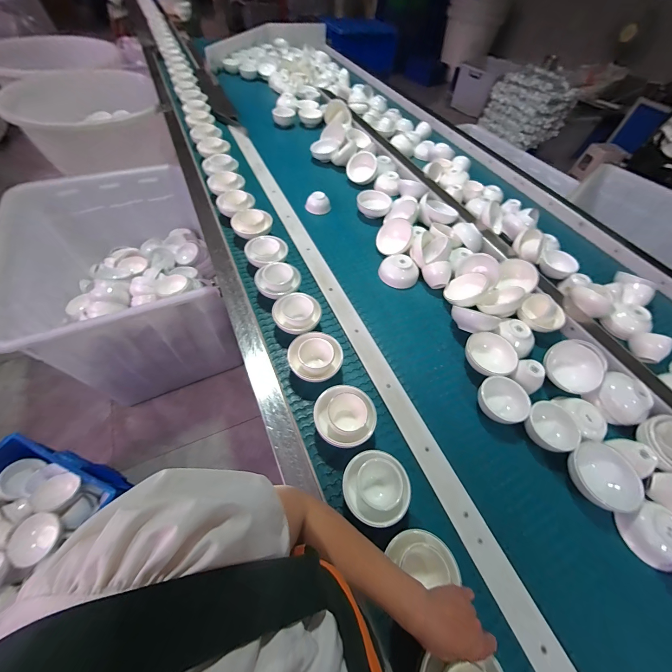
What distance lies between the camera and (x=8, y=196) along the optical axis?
1.190 m

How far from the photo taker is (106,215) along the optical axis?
1.429 meters

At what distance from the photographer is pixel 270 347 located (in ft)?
2.232

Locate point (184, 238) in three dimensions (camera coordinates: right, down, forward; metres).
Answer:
(-0.723, -0.466, 1.375)

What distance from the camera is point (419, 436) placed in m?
0.595

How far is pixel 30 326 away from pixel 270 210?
4.133 feet

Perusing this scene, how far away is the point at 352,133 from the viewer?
120.1cm

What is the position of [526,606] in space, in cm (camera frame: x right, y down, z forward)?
(30.0, 42.6, 45.4)

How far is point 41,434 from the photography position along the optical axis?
4.219ft

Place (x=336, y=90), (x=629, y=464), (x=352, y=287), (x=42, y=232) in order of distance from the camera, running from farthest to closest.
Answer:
(x=336, y=90) > (x=42, y=232) > (x=352, y=287) > (x=629, y=464)

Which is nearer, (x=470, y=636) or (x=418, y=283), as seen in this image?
(x=470, y=636)

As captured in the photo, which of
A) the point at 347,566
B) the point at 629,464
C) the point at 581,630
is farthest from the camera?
the point at 629,464

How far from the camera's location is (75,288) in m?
1.442

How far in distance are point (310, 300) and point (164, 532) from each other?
566 millimetres

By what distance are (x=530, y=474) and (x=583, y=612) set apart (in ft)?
0.656

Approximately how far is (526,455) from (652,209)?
78.26 inches

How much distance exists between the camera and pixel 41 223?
1232 millimetres

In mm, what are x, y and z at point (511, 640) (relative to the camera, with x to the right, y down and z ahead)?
(264, 458, 433)

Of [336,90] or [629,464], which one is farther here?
[336,90]

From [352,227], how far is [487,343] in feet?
1.845

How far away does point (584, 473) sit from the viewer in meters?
0.548

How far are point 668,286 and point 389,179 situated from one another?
95.8 cm
